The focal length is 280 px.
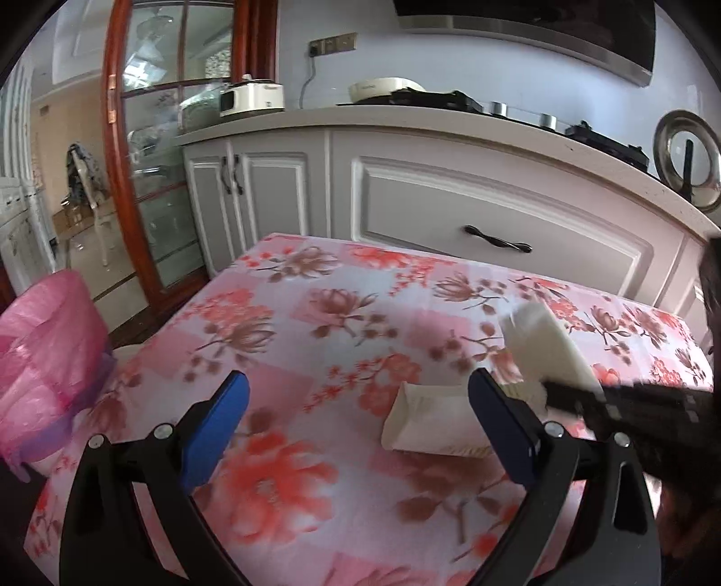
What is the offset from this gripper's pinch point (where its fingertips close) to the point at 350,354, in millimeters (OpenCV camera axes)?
(-7, 11, 89)

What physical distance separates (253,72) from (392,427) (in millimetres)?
1597

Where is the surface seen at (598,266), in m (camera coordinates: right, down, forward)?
(0.414, -0.052, 0.349)

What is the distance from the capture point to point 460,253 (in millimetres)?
498

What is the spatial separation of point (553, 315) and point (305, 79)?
137.8 cm

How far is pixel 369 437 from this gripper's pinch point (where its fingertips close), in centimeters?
6.3

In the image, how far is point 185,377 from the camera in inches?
7.44

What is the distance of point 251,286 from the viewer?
29.5 cm

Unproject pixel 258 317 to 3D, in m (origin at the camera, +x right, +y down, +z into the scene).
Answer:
(-0.097, 0.020, 0.253)

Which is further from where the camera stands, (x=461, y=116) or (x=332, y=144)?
(x=332, y=144)

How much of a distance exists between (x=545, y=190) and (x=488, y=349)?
0.313m

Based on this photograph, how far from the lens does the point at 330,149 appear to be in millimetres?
529

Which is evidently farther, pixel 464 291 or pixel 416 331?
pixel 464 291

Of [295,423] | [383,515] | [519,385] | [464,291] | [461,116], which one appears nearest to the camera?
[383,515]

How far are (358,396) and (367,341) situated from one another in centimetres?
5.6

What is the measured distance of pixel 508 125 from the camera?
313 mm

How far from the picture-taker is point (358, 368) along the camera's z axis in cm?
20.7

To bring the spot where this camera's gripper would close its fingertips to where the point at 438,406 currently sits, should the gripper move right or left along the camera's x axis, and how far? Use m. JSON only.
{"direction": "right", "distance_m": 0.041}

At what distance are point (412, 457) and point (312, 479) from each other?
62 mm

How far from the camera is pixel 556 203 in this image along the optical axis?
35.3 centimetres

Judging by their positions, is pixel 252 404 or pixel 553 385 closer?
pixel 553 385

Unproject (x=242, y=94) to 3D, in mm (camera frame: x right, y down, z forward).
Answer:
(-452, -776, 791)

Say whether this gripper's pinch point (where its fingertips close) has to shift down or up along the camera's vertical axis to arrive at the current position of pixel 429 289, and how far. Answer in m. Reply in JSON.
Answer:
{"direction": "up", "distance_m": 0.042}

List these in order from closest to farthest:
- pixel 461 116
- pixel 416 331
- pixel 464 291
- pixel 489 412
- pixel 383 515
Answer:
pixel 489 412, pixel 383 515, pixel 416 331, pixel 464 291, pixel 461 116

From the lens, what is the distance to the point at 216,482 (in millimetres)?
125

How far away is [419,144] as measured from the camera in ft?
1.407

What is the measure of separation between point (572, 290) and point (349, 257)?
31.3cm
